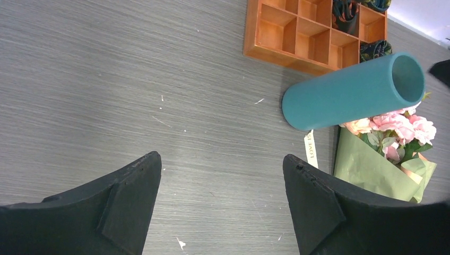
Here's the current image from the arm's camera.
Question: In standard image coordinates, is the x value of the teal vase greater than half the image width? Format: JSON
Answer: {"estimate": "yes"}

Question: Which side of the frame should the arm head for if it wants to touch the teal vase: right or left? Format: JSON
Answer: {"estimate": "right"}

